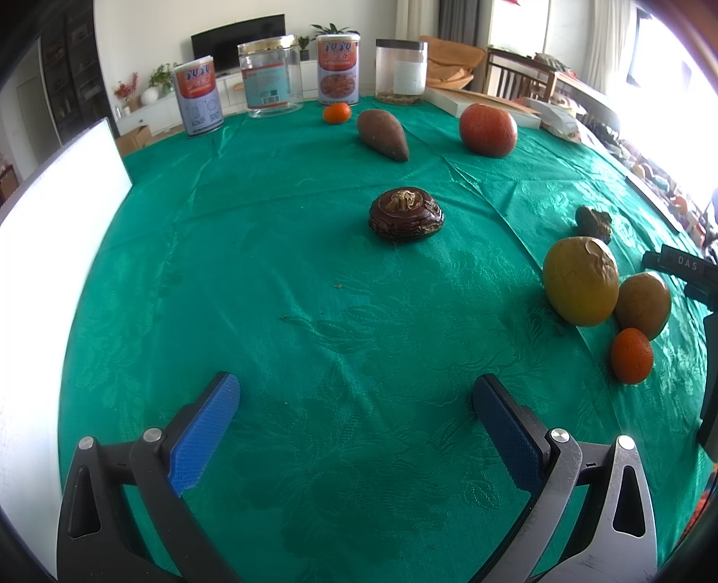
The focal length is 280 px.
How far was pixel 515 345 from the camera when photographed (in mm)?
123

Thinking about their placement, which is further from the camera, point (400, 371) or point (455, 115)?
point (455, 115)

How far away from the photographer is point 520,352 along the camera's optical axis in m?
0.120

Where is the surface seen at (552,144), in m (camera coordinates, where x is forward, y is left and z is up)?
(0.326, -0.331, 0.258)

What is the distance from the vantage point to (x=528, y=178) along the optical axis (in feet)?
0.757

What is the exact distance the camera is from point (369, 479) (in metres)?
0.090

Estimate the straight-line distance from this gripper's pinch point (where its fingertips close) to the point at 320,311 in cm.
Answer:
3.3

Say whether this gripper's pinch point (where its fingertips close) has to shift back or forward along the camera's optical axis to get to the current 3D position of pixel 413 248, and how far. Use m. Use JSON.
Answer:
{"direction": "forward", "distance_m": 0.031}

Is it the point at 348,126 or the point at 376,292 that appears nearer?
the point at 376,292

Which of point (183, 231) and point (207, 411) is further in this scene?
point (183, 231)

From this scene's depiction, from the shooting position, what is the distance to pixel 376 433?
0.101 metres

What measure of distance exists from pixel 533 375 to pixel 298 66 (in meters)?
0.456

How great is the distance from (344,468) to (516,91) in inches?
95.00

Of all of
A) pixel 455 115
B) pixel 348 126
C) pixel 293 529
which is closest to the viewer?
pixel 293 529

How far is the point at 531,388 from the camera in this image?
0.109 meters

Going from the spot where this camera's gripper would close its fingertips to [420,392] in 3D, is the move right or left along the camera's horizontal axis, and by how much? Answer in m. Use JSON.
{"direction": "right", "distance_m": 0.028}

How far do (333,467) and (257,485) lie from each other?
3.2 cm

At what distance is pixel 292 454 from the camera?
95 millimetres

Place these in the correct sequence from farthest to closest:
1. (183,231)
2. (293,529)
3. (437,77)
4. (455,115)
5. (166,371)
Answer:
1. (437,77)
2. (455,115)
3. (183,231)
4. (166,371)
5. (293,529)

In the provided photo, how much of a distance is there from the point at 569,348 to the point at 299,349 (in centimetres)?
14.6

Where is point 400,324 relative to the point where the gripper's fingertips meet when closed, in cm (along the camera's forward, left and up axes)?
(0.0, -2.2, 2.2)

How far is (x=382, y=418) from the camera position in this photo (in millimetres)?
105

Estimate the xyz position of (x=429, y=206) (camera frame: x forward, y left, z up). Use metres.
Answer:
(0.153, -0.043, 0.054)

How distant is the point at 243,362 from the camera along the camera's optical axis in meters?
0.118

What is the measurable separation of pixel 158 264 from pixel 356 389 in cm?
15.4

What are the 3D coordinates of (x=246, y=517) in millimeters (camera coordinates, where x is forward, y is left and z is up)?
(77, 43, -87)

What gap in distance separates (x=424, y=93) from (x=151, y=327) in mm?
517
